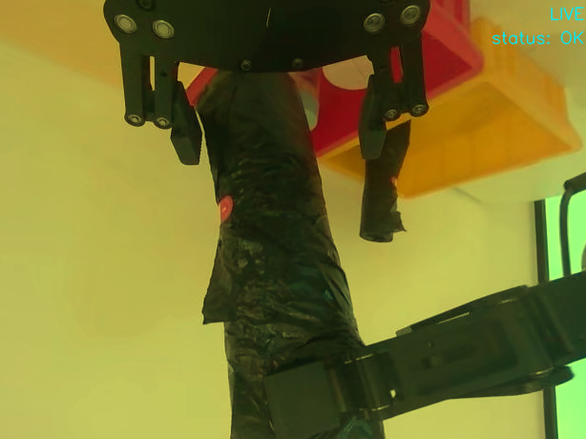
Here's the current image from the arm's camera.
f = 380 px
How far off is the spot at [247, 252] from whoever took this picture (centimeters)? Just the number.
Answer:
12.3
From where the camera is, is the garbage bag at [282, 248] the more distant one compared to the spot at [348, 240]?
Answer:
No.
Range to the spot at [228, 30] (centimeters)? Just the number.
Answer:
10.5
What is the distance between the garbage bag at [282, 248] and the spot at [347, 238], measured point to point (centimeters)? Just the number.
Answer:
38.9
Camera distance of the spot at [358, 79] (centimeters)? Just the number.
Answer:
30.5
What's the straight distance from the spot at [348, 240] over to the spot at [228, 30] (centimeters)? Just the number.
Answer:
41.8
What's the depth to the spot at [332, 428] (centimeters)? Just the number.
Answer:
10.0
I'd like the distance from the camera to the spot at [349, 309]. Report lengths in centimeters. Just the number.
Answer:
12.7
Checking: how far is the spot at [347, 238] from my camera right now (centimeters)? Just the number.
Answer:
50.4
